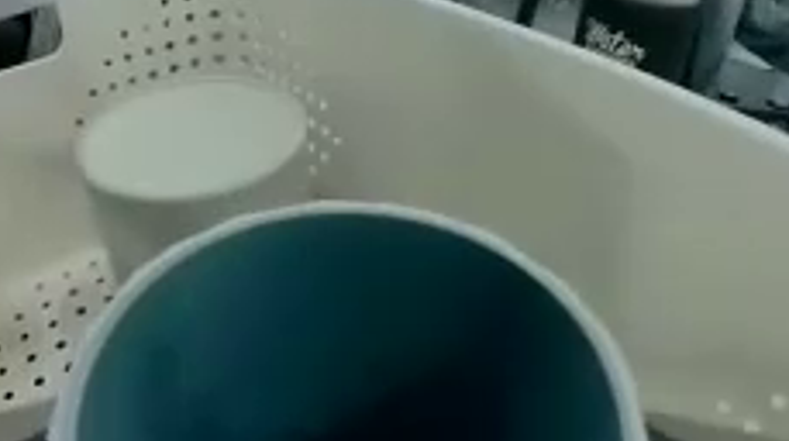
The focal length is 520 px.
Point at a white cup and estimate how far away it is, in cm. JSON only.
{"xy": [173, 163], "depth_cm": 16.0}
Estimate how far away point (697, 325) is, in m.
0.112
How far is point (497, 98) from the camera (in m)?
0.145
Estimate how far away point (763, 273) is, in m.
0.097
